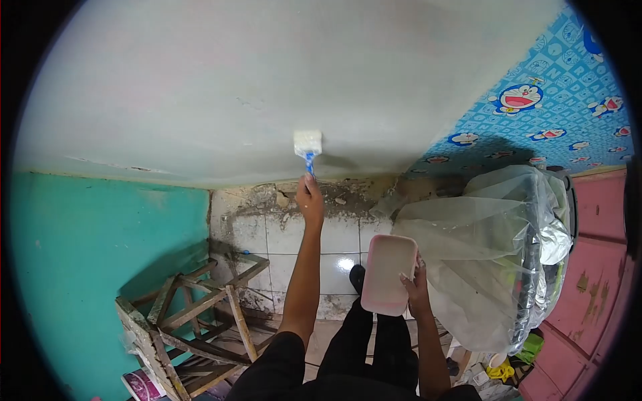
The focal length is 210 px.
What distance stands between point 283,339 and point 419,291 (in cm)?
30.3

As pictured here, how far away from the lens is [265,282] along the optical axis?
1.337m

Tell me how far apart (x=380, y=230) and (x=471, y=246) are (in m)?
0.837

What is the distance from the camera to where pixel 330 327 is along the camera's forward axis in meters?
1.242

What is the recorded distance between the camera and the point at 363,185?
1.221m

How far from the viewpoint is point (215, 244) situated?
56.18 inches

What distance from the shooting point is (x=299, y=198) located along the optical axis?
0.509 m

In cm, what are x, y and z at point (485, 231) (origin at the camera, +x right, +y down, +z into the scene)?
(32.5, 4.7, 32.3)

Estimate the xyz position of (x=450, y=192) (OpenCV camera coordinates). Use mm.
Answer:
(724, -94, 1035)

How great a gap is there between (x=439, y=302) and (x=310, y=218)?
0.630 m

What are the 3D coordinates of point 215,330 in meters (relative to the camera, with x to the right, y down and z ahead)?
(-0.858, 0.956, 1.223)

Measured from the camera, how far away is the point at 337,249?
4.153ft

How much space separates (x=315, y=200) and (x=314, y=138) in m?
0.147

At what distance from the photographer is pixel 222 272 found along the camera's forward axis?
144.2cm

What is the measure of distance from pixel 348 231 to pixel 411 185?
47.3 centimetres

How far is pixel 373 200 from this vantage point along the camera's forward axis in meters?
1.205

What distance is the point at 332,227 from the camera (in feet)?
4.166

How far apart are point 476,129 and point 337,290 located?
1180 millimetres
